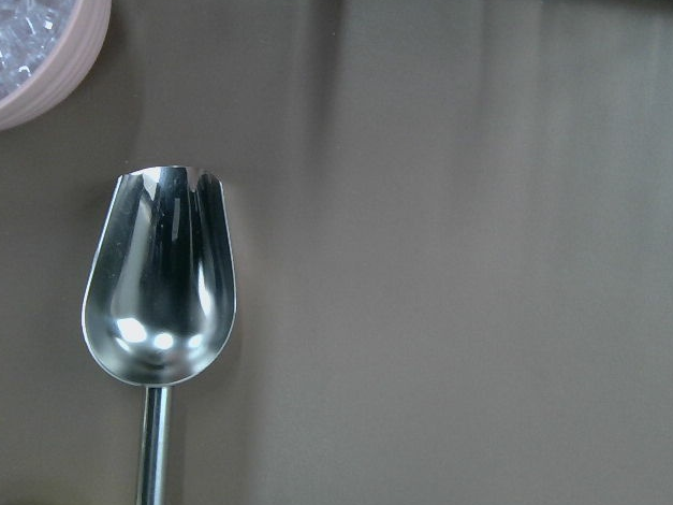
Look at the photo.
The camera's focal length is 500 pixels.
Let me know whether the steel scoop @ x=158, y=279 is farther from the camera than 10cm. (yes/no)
Yes.
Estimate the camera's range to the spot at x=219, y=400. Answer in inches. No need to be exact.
Maybe 14in.
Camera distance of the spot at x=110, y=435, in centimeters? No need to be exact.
Looks like 36cm.
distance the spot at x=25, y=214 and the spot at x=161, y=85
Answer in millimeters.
134mm
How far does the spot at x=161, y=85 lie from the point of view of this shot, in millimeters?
Around 353mm.
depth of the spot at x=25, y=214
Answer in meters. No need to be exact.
Depth: 0.35m.
